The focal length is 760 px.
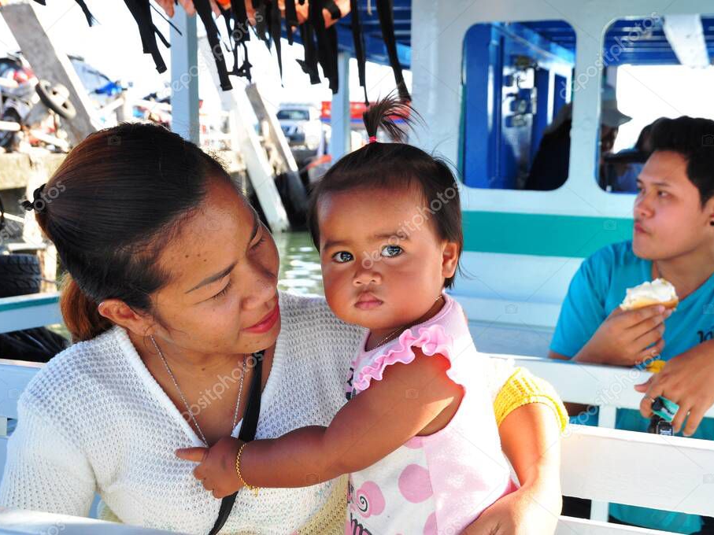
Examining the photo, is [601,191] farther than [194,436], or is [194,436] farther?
[601,191]

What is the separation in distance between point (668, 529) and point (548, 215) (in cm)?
277

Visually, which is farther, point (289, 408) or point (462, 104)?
point (462, 104)

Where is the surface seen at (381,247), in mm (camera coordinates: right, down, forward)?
(53, -43, 1650)

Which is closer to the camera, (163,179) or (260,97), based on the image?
(163,179)

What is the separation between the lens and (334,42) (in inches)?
79.6

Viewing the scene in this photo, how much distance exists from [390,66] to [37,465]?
3.98ft

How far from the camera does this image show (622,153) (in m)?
4.75

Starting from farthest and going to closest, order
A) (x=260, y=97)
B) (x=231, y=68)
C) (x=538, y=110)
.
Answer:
(x=260, y=97) → (x=538, y=110) → (x=231, y=68)

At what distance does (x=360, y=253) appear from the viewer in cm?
167

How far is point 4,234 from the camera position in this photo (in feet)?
28.5

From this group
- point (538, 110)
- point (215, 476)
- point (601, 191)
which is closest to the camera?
point (215, 476)

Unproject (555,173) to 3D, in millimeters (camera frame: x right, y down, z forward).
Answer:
(1280, -607, 4906)

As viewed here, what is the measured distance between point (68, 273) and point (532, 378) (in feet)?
3.74

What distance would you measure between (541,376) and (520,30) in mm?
3644

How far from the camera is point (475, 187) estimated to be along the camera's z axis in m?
5.07

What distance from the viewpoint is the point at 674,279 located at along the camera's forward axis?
2544mm

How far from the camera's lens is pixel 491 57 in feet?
16.3

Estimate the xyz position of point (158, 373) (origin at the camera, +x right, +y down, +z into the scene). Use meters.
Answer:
(-0.46, 0.25, 1.78)

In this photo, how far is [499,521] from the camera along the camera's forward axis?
4.87ft

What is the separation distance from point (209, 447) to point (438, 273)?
2.09 ft

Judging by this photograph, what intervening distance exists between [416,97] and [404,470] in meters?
3.84

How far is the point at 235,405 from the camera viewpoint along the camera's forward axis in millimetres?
1788
